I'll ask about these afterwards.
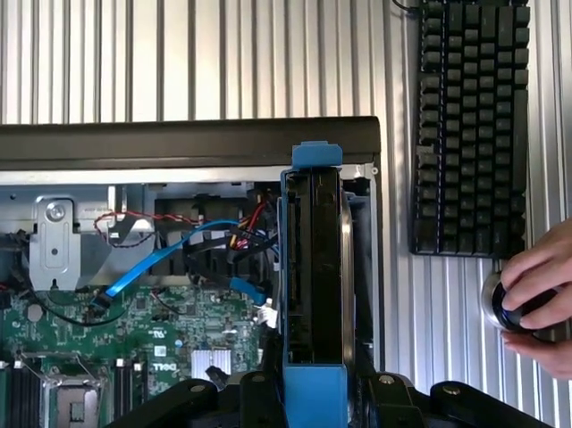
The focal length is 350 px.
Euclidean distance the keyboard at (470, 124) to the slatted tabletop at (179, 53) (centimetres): 36
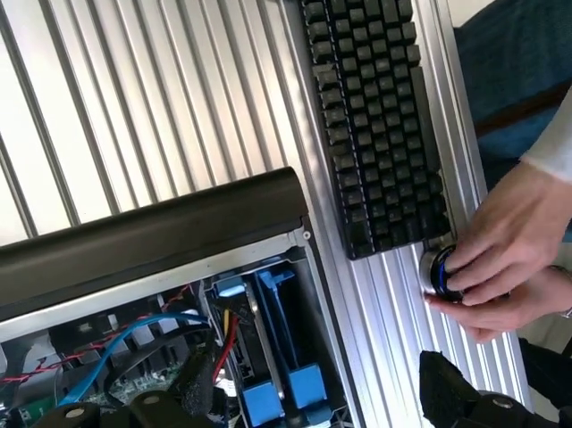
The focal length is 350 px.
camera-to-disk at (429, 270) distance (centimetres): 41
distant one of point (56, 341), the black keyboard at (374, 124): black keyboard at (374, 124)
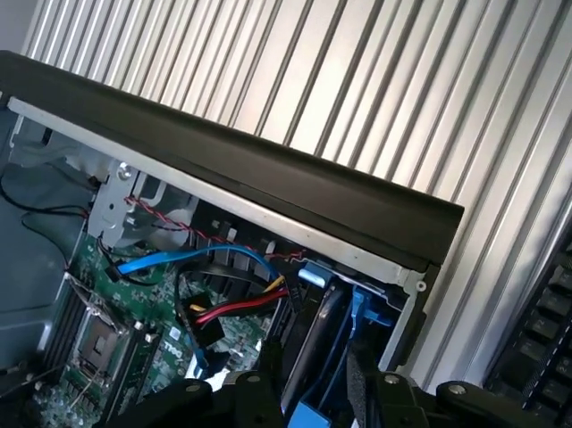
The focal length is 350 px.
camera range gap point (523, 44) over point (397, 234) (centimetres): 14
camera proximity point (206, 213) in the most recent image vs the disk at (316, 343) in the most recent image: disk at (316, 343) in the most recent image
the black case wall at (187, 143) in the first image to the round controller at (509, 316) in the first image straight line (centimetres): 38
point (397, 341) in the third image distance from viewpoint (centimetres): 17
